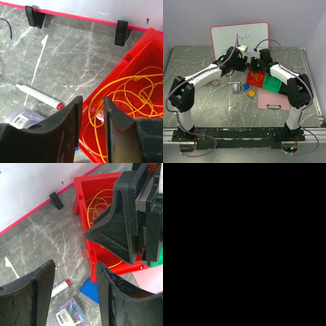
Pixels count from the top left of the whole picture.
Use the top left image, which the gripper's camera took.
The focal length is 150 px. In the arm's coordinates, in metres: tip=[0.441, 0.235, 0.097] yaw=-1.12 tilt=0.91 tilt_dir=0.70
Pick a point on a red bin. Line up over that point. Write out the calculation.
Red bin: at (142, 44)
Going straight down, the gripper lands at: (94, 98)
Gap right in the image ≈ 0.048 m
Gap up in the image ≈ 0.053 m
Image right, in the arm's axes = (cos(yaw), sin(yaw)) = (cos(-1.12), sin(-1.12)) = (0.436, -0.900)
Image up, in the arm's axes = (-sin(yaw), cos(yaw)) = (0.900, 0.436)
Move = gap right * image right + gap up * image up = 0.048 * (0.436, -0.900) + 0.053 * (0.900, 0.436) = (0.069, -0.020) m
Goal = tip + move = (0.441, 0.235) + (0.069, -0.020) = (0.510, 0.215) m
Length of the move = sqrt(0.069^2 + (-0.020)^2) = 0.072 m
Lined up before the move (within 0.02 m)? 0.072 >= 0.02, so no
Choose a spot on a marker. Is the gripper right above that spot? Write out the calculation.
Marker: at (38, 97)
Going straight down, the gripper lands at: (94, 98)
Gap right in the image ≈ -0.132 m
Gap up in the image ≈ -0.011 m
Image right, in the arm's axes = (cos(yaw), sin(yaw)) = (cos(-1.12), sin(-1.12)) = (0.436, -0.900)
Image up, in the arm's axes = (-sin(yaw), cos(yaw)) = (0.900, 0.436)
Move = gap right * image right + gap up * image up = -0.132 * (0.436, -0.900) + (-0.011) * (0.900, 0.436) = (-0.067, 0.114) m
Goal = tip + move = (0.441, 0.235) + (-0.067, 0.114) = (0.374, 0.349) m
Length of the move = sqrt((-0.067)^2 + 0.114^2) = 0.132 m
Lined up (within 0.02 m)? 0.132 >= 0.02, so no
